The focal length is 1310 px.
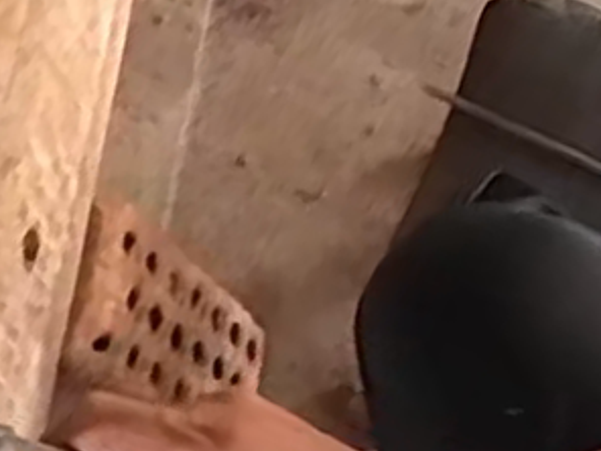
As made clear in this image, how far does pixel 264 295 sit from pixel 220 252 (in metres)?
0.049

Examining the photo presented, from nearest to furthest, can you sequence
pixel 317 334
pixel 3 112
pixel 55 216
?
1. pixel 3 112
2. pixel 55 216
3. pixel 317 334

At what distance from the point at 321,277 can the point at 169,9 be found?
0.877 feet

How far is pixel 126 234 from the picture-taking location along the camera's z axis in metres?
0.778

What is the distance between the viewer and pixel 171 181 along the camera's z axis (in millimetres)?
1036

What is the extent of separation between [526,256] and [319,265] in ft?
1.488

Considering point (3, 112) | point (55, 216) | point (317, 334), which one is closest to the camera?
point (3, 112)

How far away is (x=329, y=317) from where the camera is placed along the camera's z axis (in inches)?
38.90

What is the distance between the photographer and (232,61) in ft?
3.560

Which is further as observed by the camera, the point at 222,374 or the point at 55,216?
the point at 222,374

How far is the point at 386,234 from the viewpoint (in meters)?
1.021

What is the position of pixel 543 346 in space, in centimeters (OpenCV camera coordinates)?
(10.3, 5.1, 56.1)

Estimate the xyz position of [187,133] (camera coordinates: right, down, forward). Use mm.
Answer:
(-91, -74, 1046)

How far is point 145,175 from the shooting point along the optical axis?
3.377ft

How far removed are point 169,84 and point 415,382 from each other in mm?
556

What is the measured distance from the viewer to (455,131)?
795 mm

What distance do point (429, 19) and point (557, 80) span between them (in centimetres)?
33.6

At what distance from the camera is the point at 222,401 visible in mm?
398

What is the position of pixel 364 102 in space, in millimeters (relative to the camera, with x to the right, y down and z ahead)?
(53, -101, 1075)

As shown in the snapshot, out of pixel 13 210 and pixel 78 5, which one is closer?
pixel 13 210

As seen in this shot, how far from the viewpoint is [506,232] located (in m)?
0.574

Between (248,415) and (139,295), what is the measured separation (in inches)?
15.87

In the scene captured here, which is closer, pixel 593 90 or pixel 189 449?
pixel 189 449
